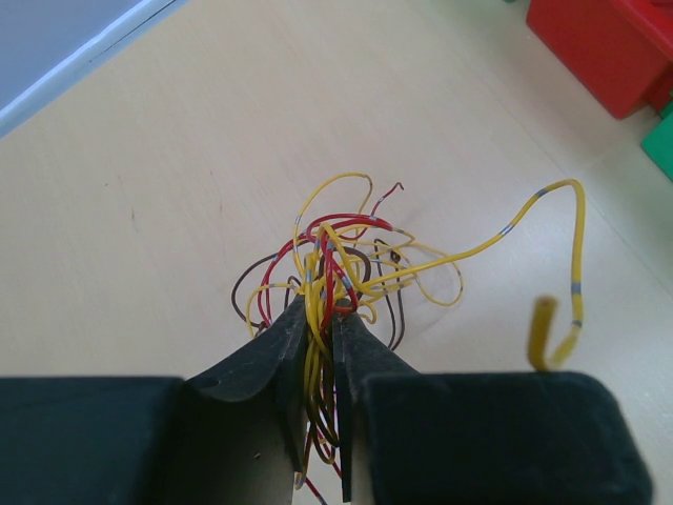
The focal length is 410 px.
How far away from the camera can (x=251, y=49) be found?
0.344 meters

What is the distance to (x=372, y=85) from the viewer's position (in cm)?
31.2

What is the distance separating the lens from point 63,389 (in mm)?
34

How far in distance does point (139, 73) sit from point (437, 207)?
292 mm

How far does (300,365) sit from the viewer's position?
105mm

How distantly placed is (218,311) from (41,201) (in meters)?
0.205

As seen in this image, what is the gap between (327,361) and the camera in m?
0.119

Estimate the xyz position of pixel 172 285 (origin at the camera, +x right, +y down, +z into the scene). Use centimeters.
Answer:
(-12.8, 2.1, 31.5)

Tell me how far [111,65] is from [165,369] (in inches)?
11.06

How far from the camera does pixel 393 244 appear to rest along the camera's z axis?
0.285 m

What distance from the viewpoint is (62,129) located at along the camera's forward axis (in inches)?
14.66

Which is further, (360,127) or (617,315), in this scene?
(360,127)

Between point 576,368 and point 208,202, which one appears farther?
point 208,202

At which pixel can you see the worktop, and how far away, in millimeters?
(159, 210), 331 millimeters

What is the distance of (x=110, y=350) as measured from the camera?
316mm

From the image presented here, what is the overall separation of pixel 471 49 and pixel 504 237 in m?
0.144

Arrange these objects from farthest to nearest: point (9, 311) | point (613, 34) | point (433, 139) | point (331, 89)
point (9, 311)
point (331, 89)
point (433, 139)
point (613, 34)

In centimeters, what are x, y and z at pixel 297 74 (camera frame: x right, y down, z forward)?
(-3.4, -14.8, 32.9)
